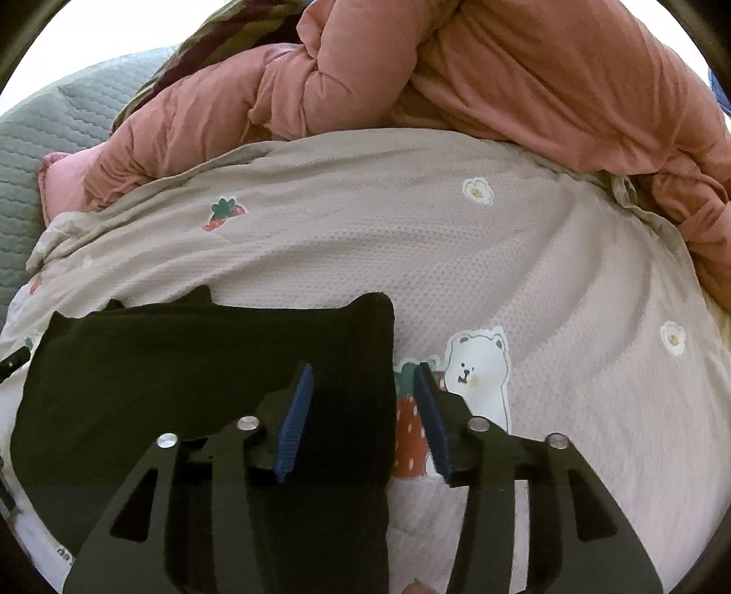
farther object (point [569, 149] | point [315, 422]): Point [569, 149]
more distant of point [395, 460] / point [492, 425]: Point [395, 460]
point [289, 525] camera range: 3 in
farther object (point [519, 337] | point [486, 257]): Point [486, 257]
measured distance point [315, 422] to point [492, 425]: 3 in
